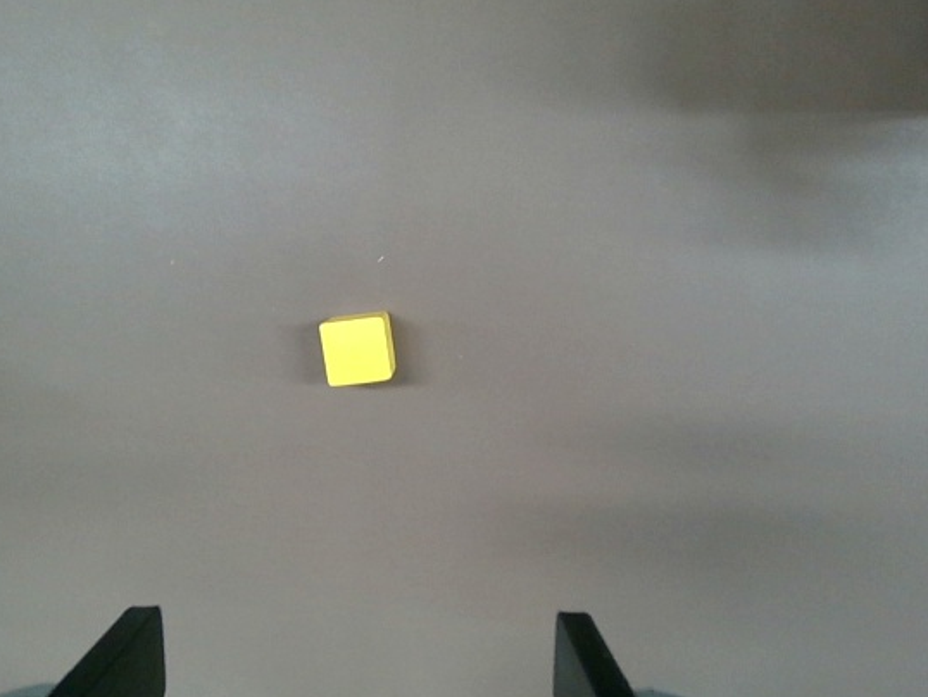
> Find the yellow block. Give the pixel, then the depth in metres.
(x=357, y=351), 0.505 m
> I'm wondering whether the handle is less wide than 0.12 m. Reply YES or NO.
Handle not found.
